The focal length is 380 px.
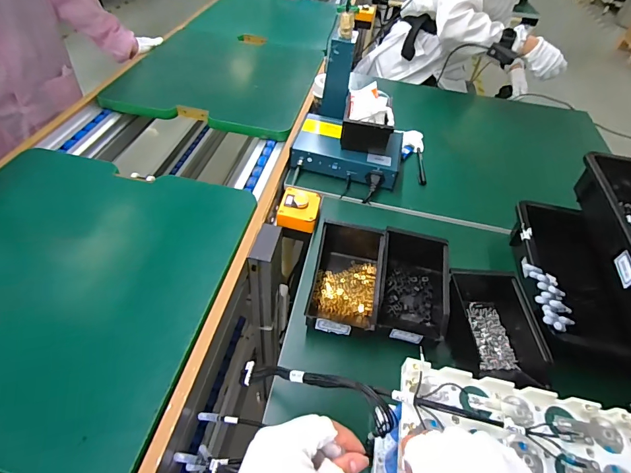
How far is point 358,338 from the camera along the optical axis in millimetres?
568

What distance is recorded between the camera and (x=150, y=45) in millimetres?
1063

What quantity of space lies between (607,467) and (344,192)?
0.569 metres

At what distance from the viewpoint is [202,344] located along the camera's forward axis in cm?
51.3

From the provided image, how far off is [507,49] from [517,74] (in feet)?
1.248

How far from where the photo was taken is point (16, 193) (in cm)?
68.5

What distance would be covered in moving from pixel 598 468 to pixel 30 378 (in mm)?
651

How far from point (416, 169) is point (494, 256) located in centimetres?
27.1

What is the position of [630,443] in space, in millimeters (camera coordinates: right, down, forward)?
(305, 200, 381)

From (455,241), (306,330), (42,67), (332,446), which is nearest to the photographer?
(332,446)

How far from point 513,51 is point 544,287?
70.1cm

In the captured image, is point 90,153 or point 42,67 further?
point 42,67

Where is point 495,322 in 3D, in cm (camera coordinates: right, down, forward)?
(28.6, 13.6, 61.2)

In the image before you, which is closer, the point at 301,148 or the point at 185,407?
the point at 185,407

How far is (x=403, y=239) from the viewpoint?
0.684 m

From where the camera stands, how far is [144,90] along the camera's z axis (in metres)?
1.029

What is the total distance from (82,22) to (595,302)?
1277mm

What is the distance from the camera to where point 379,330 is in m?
0.564

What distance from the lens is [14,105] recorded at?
88.0 cm

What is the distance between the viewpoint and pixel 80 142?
798 mm

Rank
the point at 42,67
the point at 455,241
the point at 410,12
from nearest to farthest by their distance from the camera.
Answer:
1. the point at 455,241
2. the point at 42,67
3. the point at 410,12

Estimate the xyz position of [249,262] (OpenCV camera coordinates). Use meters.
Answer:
(-0.109, 0.042, 0.624)
